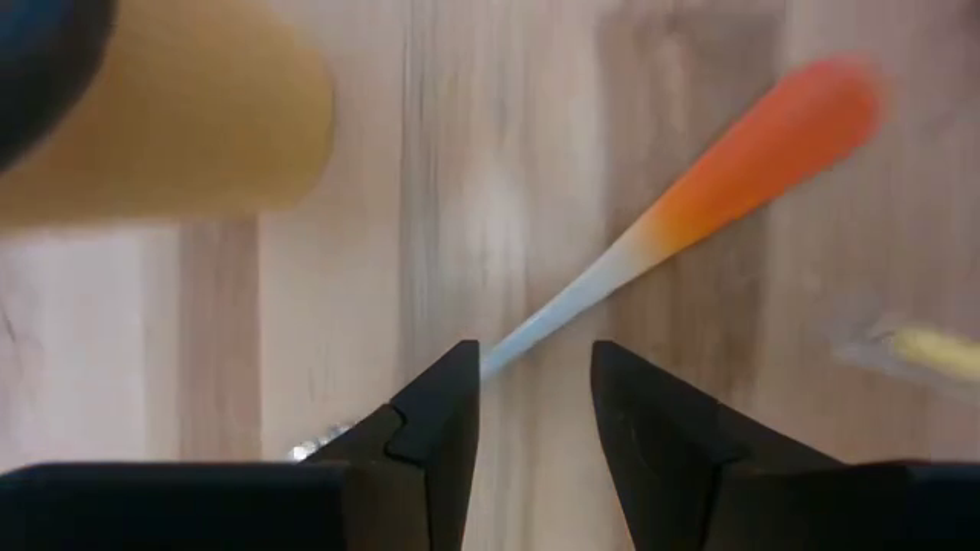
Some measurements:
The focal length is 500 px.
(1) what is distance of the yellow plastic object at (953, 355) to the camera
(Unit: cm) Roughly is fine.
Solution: About 10 cm.
